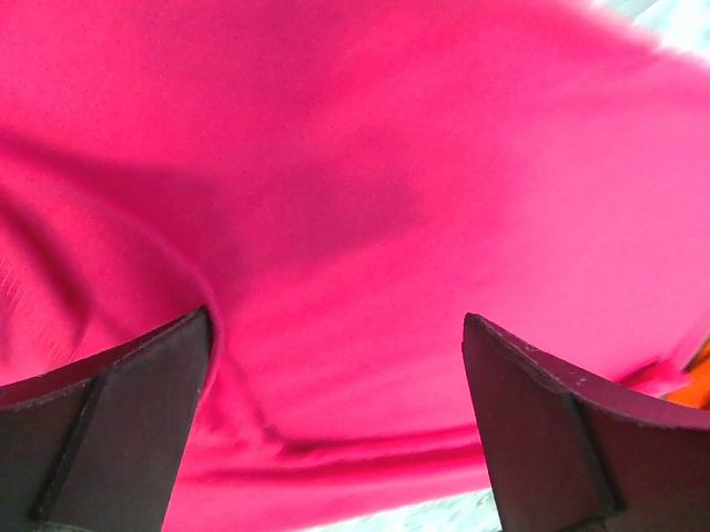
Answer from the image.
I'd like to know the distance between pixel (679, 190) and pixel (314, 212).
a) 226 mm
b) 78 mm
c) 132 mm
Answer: a
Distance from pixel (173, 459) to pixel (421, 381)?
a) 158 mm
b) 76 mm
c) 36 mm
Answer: a
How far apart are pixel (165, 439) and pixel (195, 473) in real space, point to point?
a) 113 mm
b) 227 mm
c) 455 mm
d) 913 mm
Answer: a
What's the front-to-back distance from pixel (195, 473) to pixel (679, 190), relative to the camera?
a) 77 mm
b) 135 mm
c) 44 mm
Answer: c
